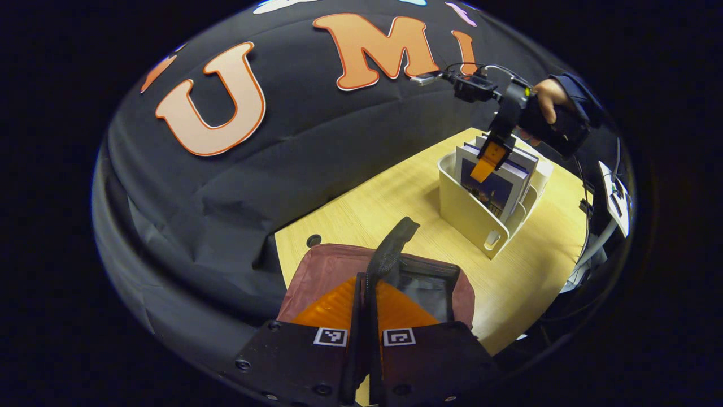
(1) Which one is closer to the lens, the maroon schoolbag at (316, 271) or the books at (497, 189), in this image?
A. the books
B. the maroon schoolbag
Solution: A. the books
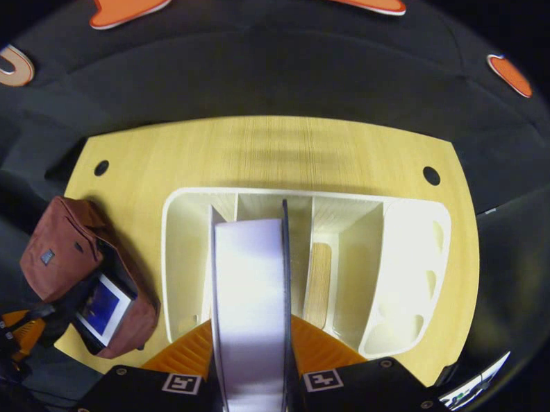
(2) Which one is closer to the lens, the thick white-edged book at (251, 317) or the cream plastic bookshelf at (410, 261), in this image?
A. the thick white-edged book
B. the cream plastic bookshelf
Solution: A. the thick white-edged book
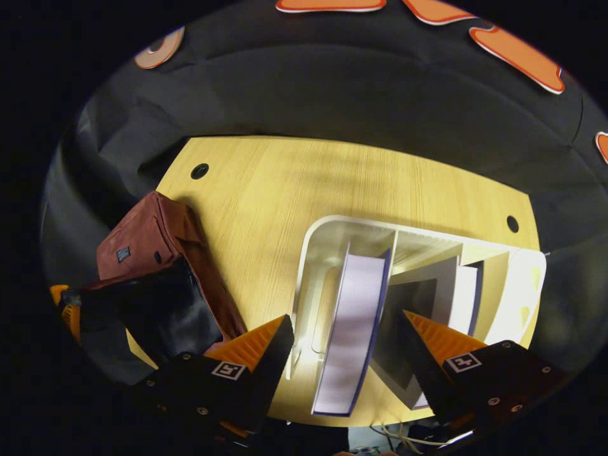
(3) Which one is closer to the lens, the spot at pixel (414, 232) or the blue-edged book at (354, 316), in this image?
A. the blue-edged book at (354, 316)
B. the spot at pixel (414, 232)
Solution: A. the blue-edged book at (354, 316)
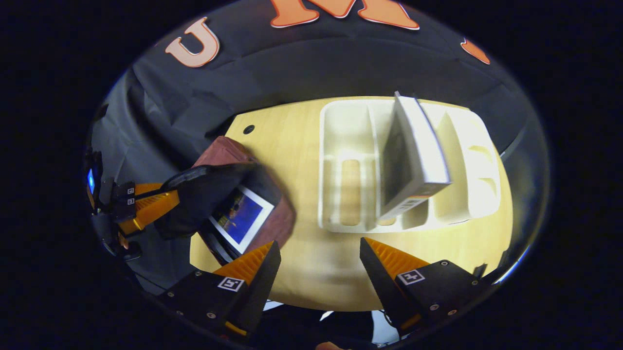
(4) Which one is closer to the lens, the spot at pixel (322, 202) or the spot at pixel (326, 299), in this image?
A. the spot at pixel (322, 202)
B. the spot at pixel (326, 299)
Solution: A. the spot at pixel (322, 202)
